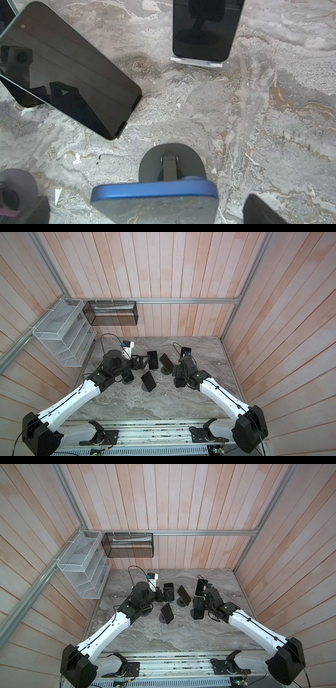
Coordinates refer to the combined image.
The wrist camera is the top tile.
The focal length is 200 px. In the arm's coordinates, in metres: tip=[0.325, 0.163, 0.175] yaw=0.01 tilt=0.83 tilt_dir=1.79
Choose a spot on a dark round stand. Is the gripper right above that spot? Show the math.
Dark round stand: at (171, 161)
Where the gripper would land: (147, 202)
Offset right in the image ≈ 0.001 m
Offset up in the image ≈ 0.021 m
Image right, in the arm's axes = (cos(yaw), sin(yaw)) = (cos(0.01), sin(0.01)) = (1.000, 0.010)
Image up, in the arm's axes = (-sin(yaw), cos(yaw)) = (-0.010, 1.000)
Move = offset right × image right + offset up × image up = 0.001 × (1.000, 0.010) + 0.021 × (-0.010, 1.000) = (0.001, 0.021) m
New position = tip + move = (0.325, 0.163) + (0.001, 0.021) = (0.326, 0.184) m
Distance to move = √(0.001² + 0.021²) = 0.021 m
Lined up (within 0.02 m)? 0.021 ≥ 0.02, so no
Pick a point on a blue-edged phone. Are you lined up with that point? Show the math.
Blue-edged phone: at (154, 211)
Where the gripper would land: (147, 202)
Offset right in the image ≈ -0.001 m
Offset up in the image ≈ -0.009 m
Image right, in the arm's axes = (cos(yaw), sin(yaw)) = (cos(0.01), sin(0.01)) = (1.000, 0.010)
Image up, in the arm's axes = (-sin(yaw), cos(yaw)) = (-0.010, 1.000)
Move = offset right × image right + offset up × image up = -0.001 × (1.000, 0.010) + (-0.009) × (-0.010, 1.000) = (-0.001, -0.009) m
New position = tip + move = (0.325, 0.163) + (-0.001, -0.009) = (0.324, 0.154) m
Distance to move = √((-0.001)² + (-0.009)²) = 0.009 m
Lined up (within 0.02 m)? 0.009 < 0.02, so yes
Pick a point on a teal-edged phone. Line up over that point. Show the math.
Teal-edged phone: at (61, 68)
Where the gripper would land: (147, 202)
Offset right in the image ≈ -0.094 m
Offset up in the image ≈ 0.102 m
Image right, in the arm's axes = (cos(yaw), sin(yaw)) = (cos(0.01), sin(0.01)) = (1.000, 0.010)
Image up, in the arm's axes = (-sin(yaw), cos(yaw)) = (-0.010, 1.000)
Move = offset right × image right + offset up × image up = -0.094 × (1.000, 0.010) + 0.102 × (-0.010, 1.000) = (-0.095, 0.101) m
New position = tip + move = (0.325, 0.163) + (-0.095, 0.101) = (0.230, 0.264) m
Distance to move = √((-0.095)² + 0.101²) = 0.139 m
Lined up before moving (within 0.02 m)? 0.139 ≥ 0.02, so no
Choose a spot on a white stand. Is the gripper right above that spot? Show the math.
White stand: at (198, 62)
Where the gripper would land: (147, 202)
Offset right in the image ≈ 0.042 m
Offset up in the image ≈ 0.139 m
Image right, in the arm's axes = (cos(yaw), sin(yaw)) = (cos(0.01), sin(0.01)) = (1.000, 0.010)
Image up, in the arm's axes = (-sin(yaw), cos(yaw)) = (-0.010, 1.000)
Move = offset right × image right + offset up × image up = 0.042 × (1.000, 0.010) + 0.139 × (-0.010, 1.000) = (0.041, 0.139) m
New position = tip + move = (0.325, 0.163) + (0.041, 0.139) = (0.366, 0.302) m
Distance to move = √(0.041² + 0.139²) = 0.145 m
Lined up (within 0.02 m)? 0.145 ≥ 0.02, so no
